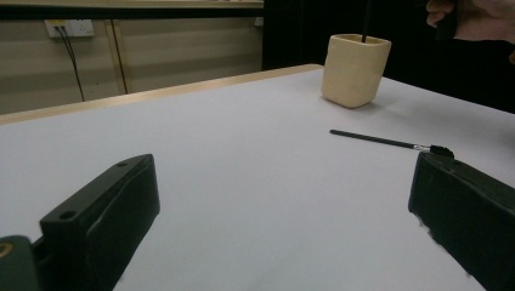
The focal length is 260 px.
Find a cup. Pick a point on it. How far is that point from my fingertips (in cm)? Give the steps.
Where the fingertips would meet: at (280, 163), depth ≈ 11.4 cm
Cup: at (356, 58), depth ≈ 41.7 cm
Ahead = object depth − fingertip depth = 41.7 − 11.4 = 30.3 cm
Right of the fingertips ≈ 14.7 cm
Down from the fingertips ≈ -14.6 cm
Total distance = √(ahead² + right² + down²) = √(30.3² + 14.7² + (-14.6)²) = 36.7 cm
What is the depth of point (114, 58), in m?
1.354
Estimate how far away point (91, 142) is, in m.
0.322
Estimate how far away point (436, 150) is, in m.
0.353
